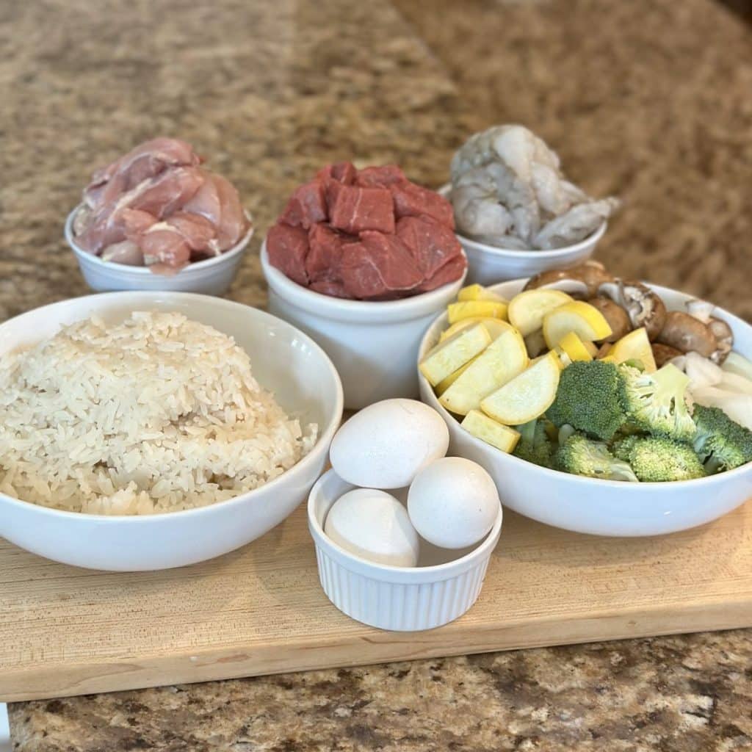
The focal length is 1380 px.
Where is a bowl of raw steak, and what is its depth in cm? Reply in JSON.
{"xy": [365, 273], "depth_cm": 79.4}
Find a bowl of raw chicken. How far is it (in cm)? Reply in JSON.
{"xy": [159, 224], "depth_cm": 83.2}
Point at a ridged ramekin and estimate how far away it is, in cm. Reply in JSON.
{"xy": [394, 583], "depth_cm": 68.0}
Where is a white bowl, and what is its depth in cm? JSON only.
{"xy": [362, 334], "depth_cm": 81.2}
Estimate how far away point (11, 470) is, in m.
0.711
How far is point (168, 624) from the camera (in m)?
0.698
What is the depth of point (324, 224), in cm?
82.2
